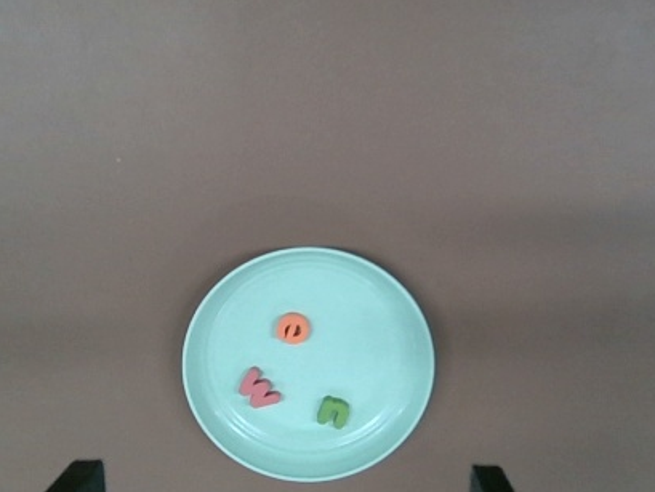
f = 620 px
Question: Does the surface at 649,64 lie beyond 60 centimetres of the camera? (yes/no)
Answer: No.

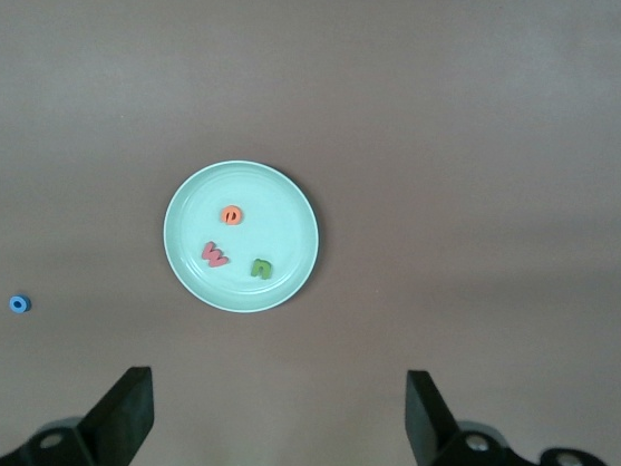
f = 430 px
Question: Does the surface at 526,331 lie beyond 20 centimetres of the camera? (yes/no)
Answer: Yes.

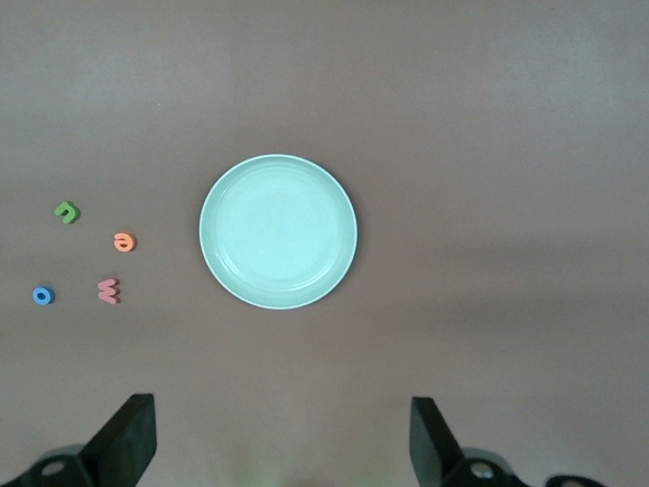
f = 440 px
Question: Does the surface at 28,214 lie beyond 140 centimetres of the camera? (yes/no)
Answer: No.

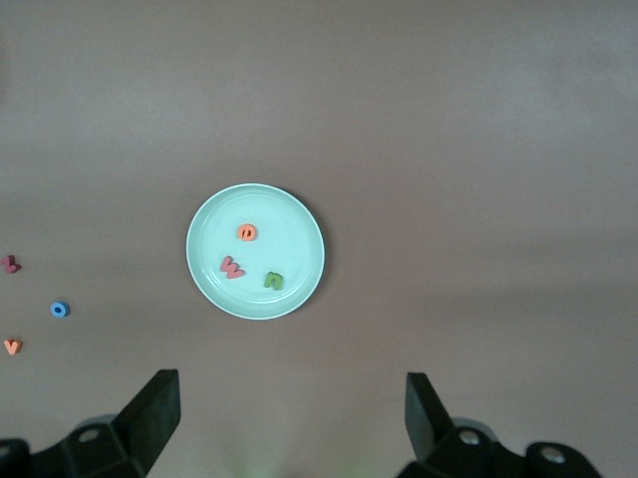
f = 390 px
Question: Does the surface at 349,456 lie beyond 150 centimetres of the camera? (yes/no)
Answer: No.

